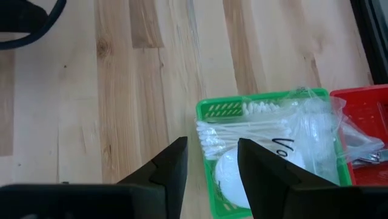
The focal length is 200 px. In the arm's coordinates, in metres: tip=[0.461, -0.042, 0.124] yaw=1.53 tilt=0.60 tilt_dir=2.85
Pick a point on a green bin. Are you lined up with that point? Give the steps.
Green bin: at (271, 98)
Going straight down, the gripper lands at: (184, 149)
Gap right in the picture ≈ 0.082 m
Gap up in the picture ≈ 0.051 m
Picture right, in the arm's axes = (cos(yaw), sin(yaw)) = (cos(1.53), sin(1.53)) = (0.041, 0.999)
Picture up, in the arm's axes = (-sin(yaw), cos(yaw)) = (-0.999, 0.041)
Move = gap right × picture right + gap up × picture up = 0.082 × (0.041, 0.999) + 0.051 × (-0.999, 0.041) = (-0.048, 0.084) m
New position = tip + move = (0.461, -0.042) + (-0.048, 0.084) = (0.413, 0.042) m
Length of the move = √((-0.048)² + 0.084²) = 0.097 m
Lined up (within 0.02 m)? 0.097 ≥ 0.02, so no
